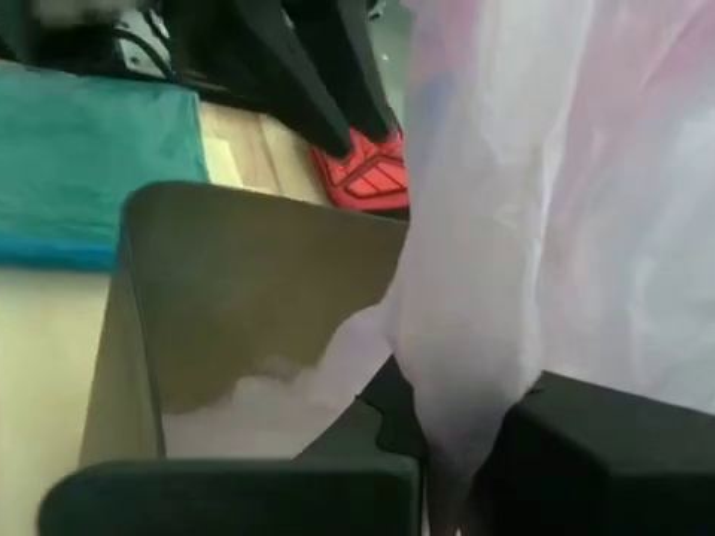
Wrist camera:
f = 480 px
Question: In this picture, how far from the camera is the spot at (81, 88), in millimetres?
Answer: 430 millimetres

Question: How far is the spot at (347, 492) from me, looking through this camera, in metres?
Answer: 0.036 metres

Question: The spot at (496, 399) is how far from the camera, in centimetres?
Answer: 6.9 centimetres

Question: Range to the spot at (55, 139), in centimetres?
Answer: 39.7 centimetres

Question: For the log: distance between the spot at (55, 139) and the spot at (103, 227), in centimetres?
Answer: 9.3 centimetres

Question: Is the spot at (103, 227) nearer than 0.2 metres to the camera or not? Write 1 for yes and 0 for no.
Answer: 0

